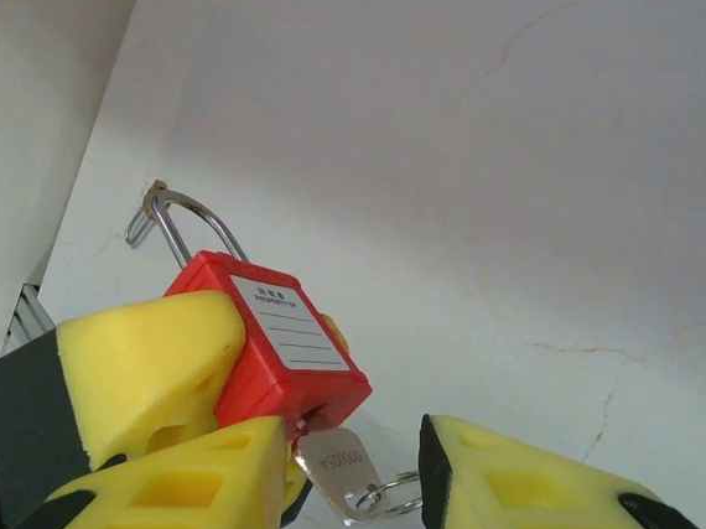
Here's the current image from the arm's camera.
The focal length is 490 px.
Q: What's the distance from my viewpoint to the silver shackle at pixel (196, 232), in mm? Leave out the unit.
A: 416
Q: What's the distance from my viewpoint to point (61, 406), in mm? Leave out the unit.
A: 97
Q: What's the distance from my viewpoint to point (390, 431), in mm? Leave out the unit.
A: 256
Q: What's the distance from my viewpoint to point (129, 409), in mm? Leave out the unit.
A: 93
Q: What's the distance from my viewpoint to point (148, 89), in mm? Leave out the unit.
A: 538
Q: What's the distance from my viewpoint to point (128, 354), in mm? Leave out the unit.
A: 99
